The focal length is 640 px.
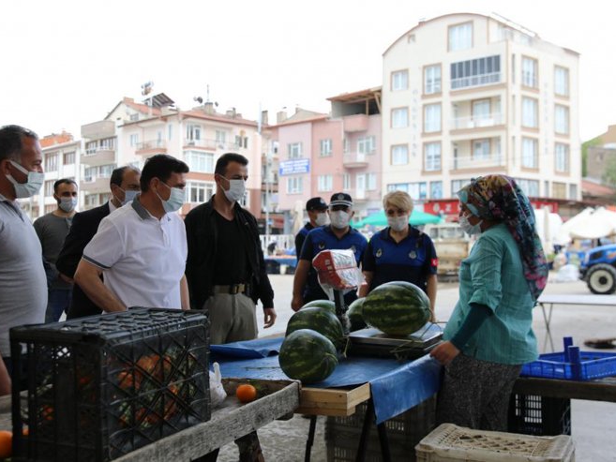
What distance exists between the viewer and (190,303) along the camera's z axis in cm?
446

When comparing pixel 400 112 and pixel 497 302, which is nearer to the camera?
pixel 497 302

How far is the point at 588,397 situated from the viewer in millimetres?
3378

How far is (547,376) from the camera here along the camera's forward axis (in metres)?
3.54

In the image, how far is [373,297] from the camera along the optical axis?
363 centimetres

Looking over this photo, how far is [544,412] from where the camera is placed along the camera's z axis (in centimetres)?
367

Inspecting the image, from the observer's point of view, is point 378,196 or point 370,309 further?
point 378,196

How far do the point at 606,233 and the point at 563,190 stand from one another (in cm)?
2203

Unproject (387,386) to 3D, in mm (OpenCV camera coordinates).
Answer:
(345, 674, 2791)

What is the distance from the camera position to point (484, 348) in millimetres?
3233

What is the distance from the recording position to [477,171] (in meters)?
40.2

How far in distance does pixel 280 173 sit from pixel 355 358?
4608 cm

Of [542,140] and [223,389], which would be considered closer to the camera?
[223,389]

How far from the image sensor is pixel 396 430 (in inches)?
149

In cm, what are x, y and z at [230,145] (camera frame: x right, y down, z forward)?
(-639, -700, 5287)

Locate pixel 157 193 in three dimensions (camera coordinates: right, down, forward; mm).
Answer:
(-816, -203, 3480)

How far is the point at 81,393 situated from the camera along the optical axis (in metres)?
1.76

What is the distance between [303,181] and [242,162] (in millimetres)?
43843

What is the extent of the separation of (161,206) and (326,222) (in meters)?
3.54

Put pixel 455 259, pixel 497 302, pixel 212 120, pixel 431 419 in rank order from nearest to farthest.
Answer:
pixel 497 302 → pixel 431 419 → pixel 455 259 → pixel 212 120

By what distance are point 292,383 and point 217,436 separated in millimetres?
504

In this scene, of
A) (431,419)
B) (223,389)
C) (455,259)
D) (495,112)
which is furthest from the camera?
(495,112)

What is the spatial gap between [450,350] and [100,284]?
5.77 feet
